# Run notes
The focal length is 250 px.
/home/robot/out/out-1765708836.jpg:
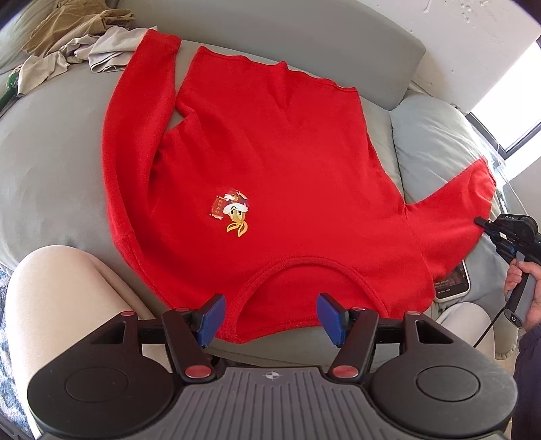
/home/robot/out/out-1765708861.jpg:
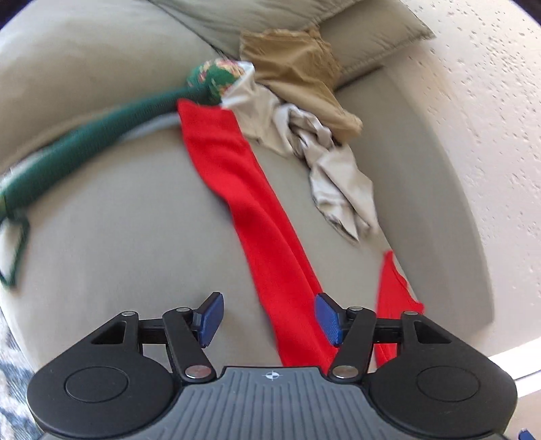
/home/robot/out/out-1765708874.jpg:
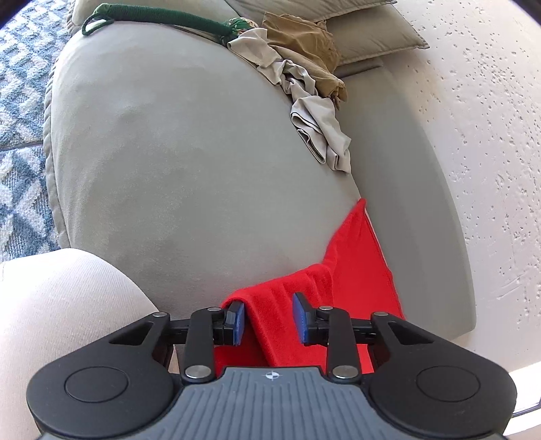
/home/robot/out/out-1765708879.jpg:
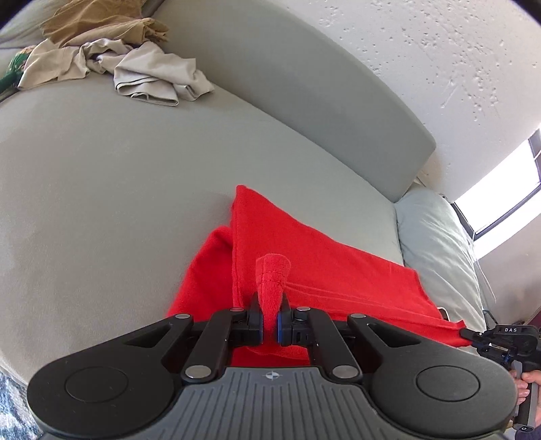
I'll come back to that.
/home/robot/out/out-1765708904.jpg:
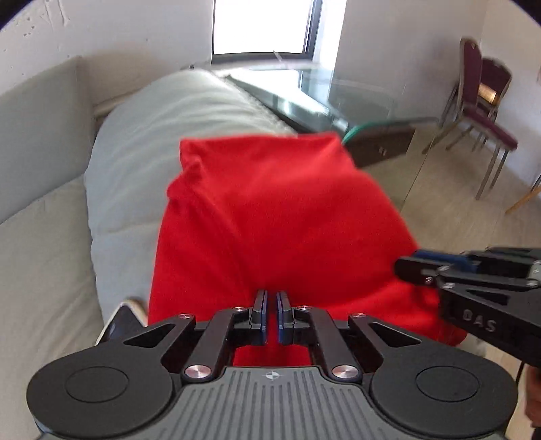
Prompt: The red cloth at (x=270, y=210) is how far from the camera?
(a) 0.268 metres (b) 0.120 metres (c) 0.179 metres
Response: (c)

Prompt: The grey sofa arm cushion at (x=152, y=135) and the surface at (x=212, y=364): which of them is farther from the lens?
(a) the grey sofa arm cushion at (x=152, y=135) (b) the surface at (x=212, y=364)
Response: (a)

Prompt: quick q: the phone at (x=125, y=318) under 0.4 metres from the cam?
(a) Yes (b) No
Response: (a)

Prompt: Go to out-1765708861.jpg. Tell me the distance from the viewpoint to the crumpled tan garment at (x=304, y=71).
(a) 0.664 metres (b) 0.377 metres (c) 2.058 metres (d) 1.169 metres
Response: (b)

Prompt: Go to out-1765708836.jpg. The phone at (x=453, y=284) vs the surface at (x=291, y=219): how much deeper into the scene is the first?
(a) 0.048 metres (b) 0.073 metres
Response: (a)

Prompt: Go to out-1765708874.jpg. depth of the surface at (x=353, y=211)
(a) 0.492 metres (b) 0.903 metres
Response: (a)

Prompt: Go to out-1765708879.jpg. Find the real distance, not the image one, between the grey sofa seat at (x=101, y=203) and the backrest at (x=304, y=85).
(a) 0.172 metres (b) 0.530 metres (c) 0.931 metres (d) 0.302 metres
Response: (b)

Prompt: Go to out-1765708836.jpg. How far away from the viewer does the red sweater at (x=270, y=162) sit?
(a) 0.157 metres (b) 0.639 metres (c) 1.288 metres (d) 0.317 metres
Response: (d)

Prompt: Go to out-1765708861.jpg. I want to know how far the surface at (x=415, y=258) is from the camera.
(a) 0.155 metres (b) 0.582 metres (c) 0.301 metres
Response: (b)

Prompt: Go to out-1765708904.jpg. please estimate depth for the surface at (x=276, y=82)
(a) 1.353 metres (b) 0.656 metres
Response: (b)

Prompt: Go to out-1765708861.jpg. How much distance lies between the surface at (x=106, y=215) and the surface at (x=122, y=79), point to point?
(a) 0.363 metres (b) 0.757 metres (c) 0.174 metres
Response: (c)

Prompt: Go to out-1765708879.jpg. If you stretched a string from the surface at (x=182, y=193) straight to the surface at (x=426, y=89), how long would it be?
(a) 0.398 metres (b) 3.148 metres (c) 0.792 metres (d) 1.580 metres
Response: (c)

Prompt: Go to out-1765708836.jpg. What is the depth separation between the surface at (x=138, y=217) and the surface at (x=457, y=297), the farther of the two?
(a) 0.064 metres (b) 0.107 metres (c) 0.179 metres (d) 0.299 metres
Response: (b)

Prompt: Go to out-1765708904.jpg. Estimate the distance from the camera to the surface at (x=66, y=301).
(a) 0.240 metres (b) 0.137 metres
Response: (a)

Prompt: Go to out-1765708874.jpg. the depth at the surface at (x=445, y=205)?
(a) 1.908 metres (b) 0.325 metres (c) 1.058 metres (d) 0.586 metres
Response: (d)

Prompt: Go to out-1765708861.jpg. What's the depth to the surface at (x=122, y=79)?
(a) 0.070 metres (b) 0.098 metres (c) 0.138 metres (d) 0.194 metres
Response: (d)

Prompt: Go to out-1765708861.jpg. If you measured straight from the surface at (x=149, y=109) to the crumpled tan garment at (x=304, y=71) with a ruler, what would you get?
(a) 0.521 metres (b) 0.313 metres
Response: (b)

